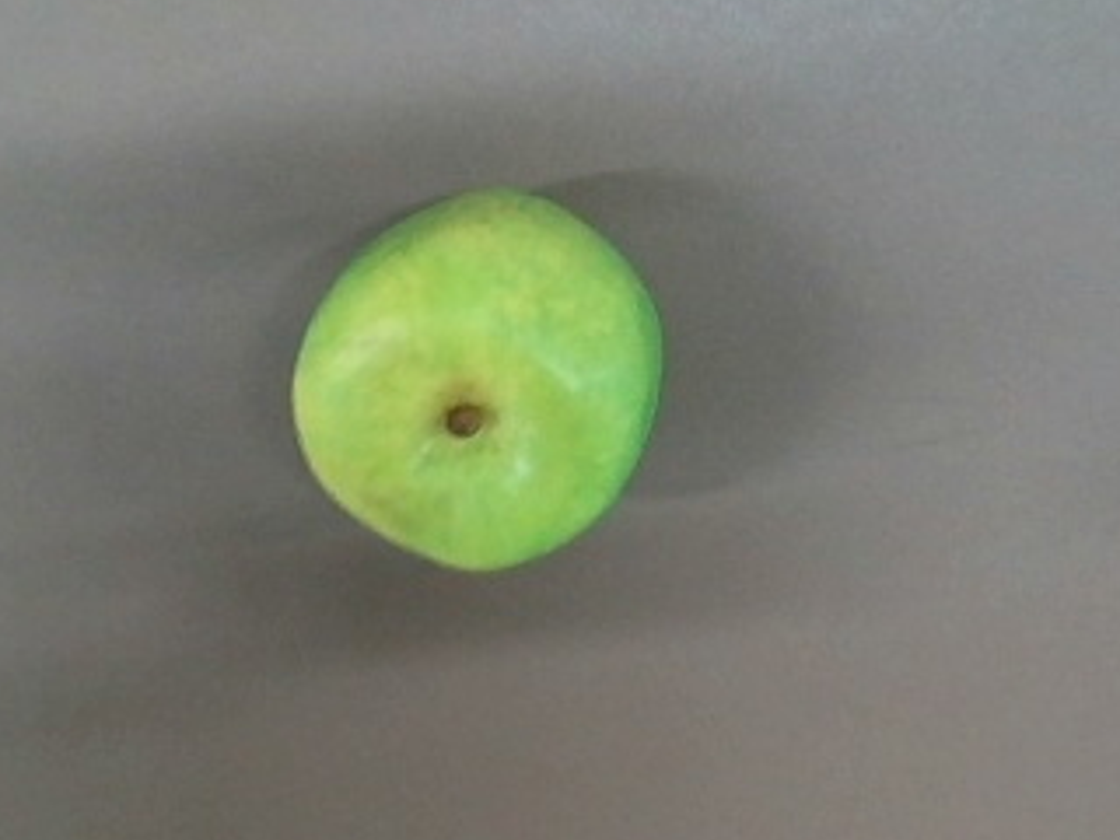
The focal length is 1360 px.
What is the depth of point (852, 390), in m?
0.34
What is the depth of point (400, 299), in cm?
27.8
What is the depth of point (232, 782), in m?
0.39
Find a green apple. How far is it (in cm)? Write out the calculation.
Location: (477, 372)
Endpoints: (380, 534), (585, 225)
Size in the image = √((585 - 380)² + (534 - 225)²) = 371 px
True size ≈ 8.1 cm
Distance = focal length · true size / size in the image = 1360 · 8.1 / 371 = 29.7 cm
